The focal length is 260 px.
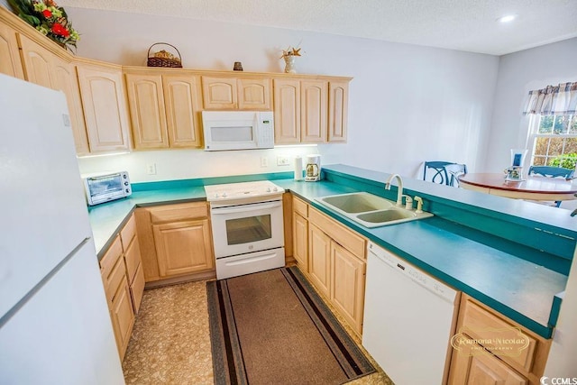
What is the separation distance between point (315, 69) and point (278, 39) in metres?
0.54

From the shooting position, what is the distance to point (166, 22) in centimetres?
256

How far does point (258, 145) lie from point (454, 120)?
10.7 ft

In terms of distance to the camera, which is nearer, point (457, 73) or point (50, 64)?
point (50, 64)

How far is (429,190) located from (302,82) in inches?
68.5

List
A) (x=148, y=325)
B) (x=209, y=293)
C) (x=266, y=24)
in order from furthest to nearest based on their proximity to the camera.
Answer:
(x=266, y=24) > (x=209, y=293) > (x=148, y=325)

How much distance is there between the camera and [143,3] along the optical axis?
2287 mm

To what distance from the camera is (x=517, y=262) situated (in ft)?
3.68

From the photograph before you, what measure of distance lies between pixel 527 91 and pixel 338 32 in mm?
3054

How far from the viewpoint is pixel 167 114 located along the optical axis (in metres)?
2.45

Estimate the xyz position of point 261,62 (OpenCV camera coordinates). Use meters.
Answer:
(-0.31, -1.45, 2.91)

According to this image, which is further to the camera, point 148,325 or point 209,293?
point 209,293

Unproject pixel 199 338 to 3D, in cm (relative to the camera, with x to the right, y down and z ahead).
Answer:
(-64, 105, 187)

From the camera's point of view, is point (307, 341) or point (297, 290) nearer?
point (307, 341)

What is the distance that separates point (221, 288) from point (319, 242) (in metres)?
1.06

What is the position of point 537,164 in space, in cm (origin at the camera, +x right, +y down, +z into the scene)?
(379, -43, 397)

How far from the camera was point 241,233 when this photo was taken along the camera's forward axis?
2580 mm

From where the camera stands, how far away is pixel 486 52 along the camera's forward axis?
396cm

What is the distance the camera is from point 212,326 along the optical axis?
1.98 metres

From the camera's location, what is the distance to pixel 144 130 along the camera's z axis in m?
2.42

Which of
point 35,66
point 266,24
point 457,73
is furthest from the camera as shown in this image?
point 457,73

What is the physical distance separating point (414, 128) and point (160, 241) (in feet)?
11.8

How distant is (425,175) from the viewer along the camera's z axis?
406cm
